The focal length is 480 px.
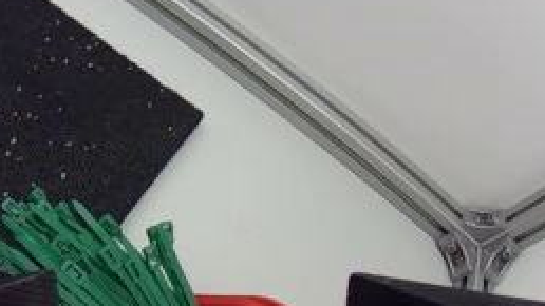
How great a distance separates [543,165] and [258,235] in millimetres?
334

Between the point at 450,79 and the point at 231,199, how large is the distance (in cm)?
25.8

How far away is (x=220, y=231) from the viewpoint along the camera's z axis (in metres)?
0.410

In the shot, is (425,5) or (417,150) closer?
(425,5)

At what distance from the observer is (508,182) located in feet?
1.699

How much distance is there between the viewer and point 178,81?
1.559 ft

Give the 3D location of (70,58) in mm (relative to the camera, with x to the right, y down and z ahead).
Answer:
(-182, -88, 405)

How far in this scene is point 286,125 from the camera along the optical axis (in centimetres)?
52.4

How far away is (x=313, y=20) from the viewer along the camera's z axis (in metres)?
0.493

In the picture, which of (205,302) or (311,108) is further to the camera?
(311,108)

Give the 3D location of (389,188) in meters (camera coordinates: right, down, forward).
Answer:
(0.136, 0.041, 0.543)

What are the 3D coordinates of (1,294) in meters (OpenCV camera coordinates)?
(-0.047, 0.025, 0.072)

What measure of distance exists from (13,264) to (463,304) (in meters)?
0.228

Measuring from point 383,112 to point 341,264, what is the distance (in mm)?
178

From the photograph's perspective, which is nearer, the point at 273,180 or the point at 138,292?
the point at 138,292

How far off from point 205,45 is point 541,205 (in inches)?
16.48

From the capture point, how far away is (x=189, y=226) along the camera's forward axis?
0.395 meters

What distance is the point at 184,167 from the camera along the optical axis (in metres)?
0.424

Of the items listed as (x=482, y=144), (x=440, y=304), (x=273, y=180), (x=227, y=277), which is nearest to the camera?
(x=440, y=304)

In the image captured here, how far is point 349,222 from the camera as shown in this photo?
0.498 m

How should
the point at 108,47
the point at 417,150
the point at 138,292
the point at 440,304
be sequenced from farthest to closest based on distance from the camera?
the point at 417,150, the point at 108,47, the point at 138,292, the point at 440,304

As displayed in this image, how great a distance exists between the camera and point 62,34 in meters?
0.413

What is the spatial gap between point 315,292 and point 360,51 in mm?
250
